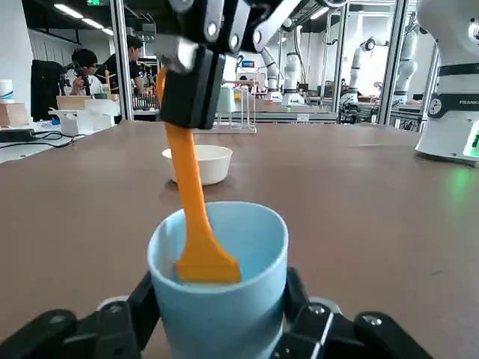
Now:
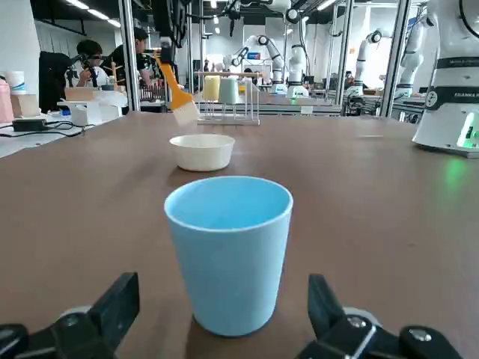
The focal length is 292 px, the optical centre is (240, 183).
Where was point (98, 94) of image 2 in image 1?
[90, 103]
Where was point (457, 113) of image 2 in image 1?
[462, 121]
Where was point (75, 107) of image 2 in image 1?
[65, 116]
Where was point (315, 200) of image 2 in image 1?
[321, 218]
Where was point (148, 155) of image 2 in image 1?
[140, 168]
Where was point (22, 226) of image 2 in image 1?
out of view
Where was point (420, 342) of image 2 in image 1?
on the gripper
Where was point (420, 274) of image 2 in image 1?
[453, 311]
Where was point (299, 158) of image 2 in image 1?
[300, 170]
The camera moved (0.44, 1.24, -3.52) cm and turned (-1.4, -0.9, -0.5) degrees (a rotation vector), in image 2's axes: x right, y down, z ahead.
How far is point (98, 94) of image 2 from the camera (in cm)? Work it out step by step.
In image 1: (90, 103)
Lens distortion: small
Corrected for the turn = (90, 103) rotated by (1.4, 0.9, 0.5) degrees = (95, 95)
Parallax in x = 95 - 98 = -3 px, too small to triangulate
Depth by eye ~ 120.4 cm
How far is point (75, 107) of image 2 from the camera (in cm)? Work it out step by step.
In image 1: (65, 116)
Lens distortion: small
Corrected for the turn = (65, 116) rotated by (1.4, 0.9, 0.5) degrees = (71, 108)
Parallax in x = 71 - 75 = -4 px, too small to triangulate
Depth by eye ~ 102.6 cm
